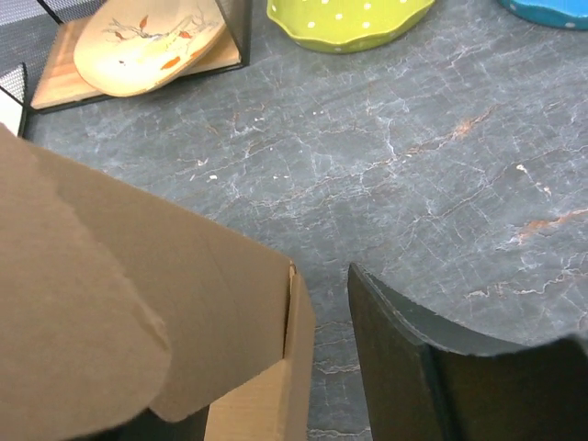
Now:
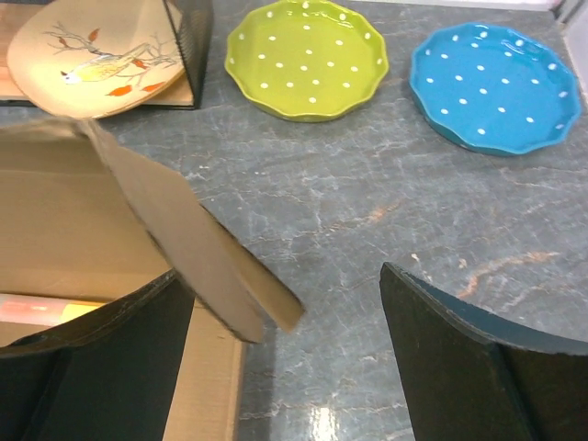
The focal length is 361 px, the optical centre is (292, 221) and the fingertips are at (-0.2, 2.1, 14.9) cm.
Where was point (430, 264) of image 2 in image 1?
[544, 173]
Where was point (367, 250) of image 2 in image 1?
[455, 170]
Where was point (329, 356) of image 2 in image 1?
[425, 295]
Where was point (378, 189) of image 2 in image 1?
[459, 101]
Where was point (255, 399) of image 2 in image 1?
[341, 350]
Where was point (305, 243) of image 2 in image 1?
[378, 175]
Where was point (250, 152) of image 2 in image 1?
[305, 95]
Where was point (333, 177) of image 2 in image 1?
[401, 100]
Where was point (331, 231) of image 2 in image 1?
[407, 157]
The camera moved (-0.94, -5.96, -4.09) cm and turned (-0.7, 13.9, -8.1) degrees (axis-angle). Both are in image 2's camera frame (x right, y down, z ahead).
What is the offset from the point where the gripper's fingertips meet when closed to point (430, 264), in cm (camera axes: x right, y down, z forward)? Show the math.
Match in image 1: (544, 173)
Lens distortion: small
Without the rotation = (544, 173) rotated by (0.7, -13.9, 8.1) degrees = (435, 201)
Parallax in y = 201 - 264 = -63 px
Pixels from centre = 201 - 221 = -20 px
Depth = (focal length * move down - pixels from centre * move ahead) / parallax = (361 * (-5.96) - (-20) * (-4.09)) / (-63) = (-2151.56 - 81.8) / (-63) = -2233.36 / (-63) = 35.5 cm
Right of the camera = (x - centre x) * depth / focal length = (430 - 292) * 35.5 / 361 = 13.6 cm
Down from the camera = (y - centre y) * depth / focal length = (264 - 221) * 35.5 / 361 = 4.2 cm
From the fingertips = (right, down, depth) - fingertips = (13.6, 4.2, 35.5) - (-0.2, 2.1, 14.9) = (13.8, 2.1, 20.6) cm
Between the fingers? no
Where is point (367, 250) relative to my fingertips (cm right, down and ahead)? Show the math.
Match in image 1: (455, 170)
Lens distortion: small
Without the rotation = (455, 170) rotated by (0.7, -13.9, 8.1) degrees = (364, 185)
Parallax in y = 185 - 250 = -65 px
Pixels from centre = 185 - 221 = -36 px
Depth = (focal length * move down - pixels from centre * move ahead) / parallax = (361 * (-5.96) - (-36) * (-4.09)) / (-65) = (-2151.56 - 147.24) / (-65) = -2298.8 / (-65) = 35.4 cm
Right of the camera = (x - centre x) * depth / focal length = (367 - 292) * 35.4 / 361 = 7.4 cm
Down from the camera = (y - centre y) * depth / focal length = (250 - 221) * 35.4 / 361 = 2.8 cm
From the fingertips = (right, down, depth) - fingertips = (7.4, 2.8, 35.4) - (-0.2, 2.1, 14.9) = (7.6, 0.7, 20.5) cm
Between the fingers? no
